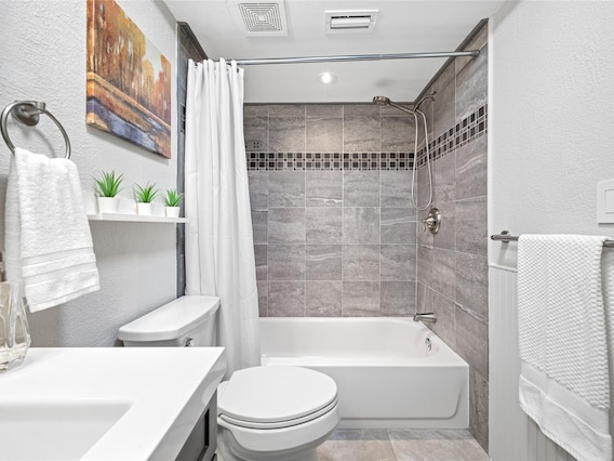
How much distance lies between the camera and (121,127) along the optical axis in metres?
1.20

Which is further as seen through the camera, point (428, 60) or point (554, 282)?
point (428, 60)

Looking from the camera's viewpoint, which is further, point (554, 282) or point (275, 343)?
point (275, 343)

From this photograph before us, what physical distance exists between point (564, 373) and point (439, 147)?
1.67 meters

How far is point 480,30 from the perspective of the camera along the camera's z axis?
68.2 inches

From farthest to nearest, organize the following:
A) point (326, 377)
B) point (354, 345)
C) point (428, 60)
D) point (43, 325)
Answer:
point (354, 345) → point (428, 60) → point (326, 377) → point (43, 325)

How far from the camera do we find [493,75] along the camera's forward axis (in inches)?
63.7

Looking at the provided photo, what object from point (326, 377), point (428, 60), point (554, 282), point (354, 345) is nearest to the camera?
point (554, 282)

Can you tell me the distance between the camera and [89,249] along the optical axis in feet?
2.88

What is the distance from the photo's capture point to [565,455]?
1.09 meters

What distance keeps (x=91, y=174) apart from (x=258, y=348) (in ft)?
3.90

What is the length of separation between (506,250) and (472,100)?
34.4 inches

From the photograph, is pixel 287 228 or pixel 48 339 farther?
pixel 287 228

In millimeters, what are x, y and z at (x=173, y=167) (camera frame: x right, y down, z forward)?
(-673, -319, 1684)

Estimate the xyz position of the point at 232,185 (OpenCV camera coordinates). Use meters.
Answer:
(-0.40, -0.24, 1.78)

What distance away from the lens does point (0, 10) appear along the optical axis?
0.76 meters

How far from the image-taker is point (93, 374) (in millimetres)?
624

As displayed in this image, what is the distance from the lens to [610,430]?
0.89 metres

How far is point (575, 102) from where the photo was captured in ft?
3.57

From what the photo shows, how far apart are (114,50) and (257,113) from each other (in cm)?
166

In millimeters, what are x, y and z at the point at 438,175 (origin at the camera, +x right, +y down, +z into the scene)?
(922, -382, 2314)

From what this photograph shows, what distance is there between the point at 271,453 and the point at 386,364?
0.87 metres

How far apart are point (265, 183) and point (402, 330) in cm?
161
